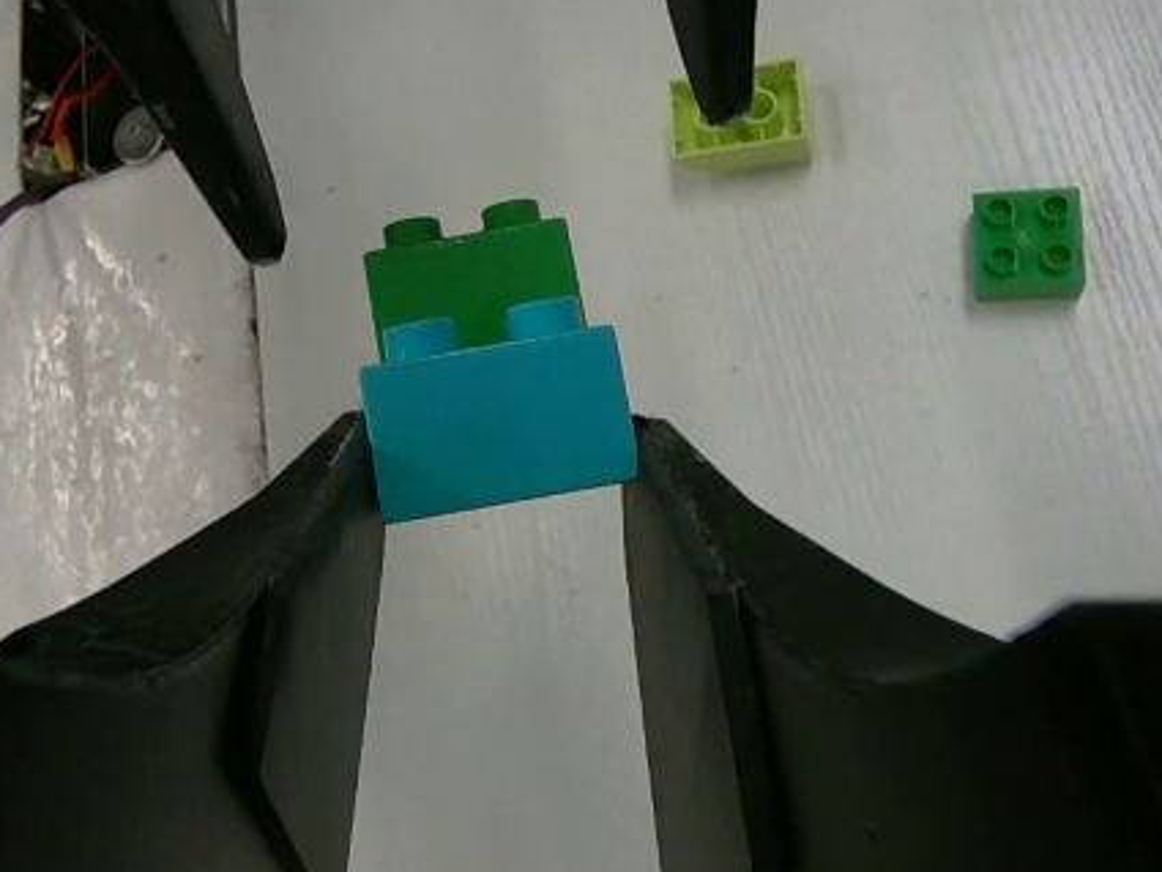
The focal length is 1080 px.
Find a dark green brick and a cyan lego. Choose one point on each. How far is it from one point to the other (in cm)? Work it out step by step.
Dark green brick: pixel (425, 277), depth ≈ 15.1 cm
Cyan lego: pixel (523, 416), depth ≈ 13.0 cm
Difference across the image ≈ 2.2 cm
Depth difference = 15.1 - 13.0 = 2.1 cm
Straight-line distance = √(difference across the image² + depth difference²) = √(2.2² + 2.1²) = 3.0 cm
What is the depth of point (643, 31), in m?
0.43
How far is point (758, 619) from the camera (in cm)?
7.7
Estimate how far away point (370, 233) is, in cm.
45.4
